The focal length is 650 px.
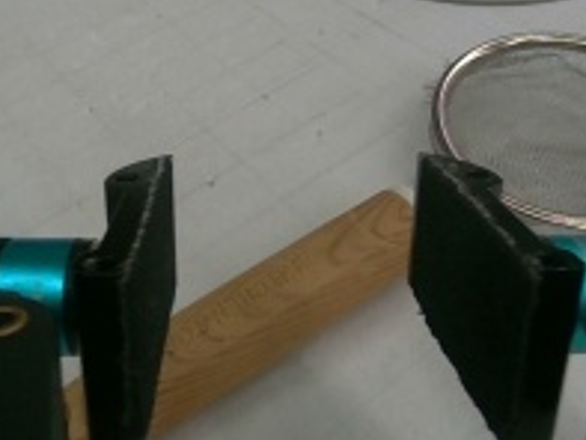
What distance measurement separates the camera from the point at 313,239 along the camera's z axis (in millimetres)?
154

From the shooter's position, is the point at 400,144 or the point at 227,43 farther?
the point at 227,43

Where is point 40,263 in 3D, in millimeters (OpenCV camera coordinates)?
(-31, 5, 77)

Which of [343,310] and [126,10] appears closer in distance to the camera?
[343,310]

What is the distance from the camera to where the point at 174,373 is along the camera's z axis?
0.453 feet

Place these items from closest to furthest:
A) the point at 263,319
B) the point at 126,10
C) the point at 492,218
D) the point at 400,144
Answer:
the point at 492,218 → the point at 263,319 → the point at 400,144 → the point at 126,10

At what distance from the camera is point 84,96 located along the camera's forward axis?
0.220 meters

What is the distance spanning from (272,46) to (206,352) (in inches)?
5.16

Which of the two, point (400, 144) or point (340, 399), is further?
point (400, 144)

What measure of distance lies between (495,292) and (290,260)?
0.075 metres

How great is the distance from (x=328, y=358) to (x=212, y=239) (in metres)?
0.047

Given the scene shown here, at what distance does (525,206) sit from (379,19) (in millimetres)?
98

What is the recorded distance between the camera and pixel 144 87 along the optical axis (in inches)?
8.72

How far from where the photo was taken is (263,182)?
0.192m

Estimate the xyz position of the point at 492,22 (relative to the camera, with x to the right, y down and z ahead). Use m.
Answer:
(0.071, -0.071, 0.236)

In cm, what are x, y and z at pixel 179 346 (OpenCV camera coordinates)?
(-2.5, 2.7, 14.0)

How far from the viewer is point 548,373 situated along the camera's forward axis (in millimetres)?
76

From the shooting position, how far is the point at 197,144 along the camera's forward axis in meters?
0.203

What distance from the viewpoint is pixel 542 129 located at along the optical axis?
201 mm

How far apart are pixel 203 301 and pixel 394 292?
0.050 metres

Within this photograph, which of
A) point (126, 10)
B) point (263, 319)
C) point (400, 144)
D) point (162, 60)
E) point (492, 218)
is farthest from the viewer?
point (126, 10)

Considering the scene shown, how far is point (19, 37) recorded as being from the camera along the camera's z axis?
0.244 metres

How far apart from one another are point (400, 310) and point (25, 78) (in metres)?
0.158
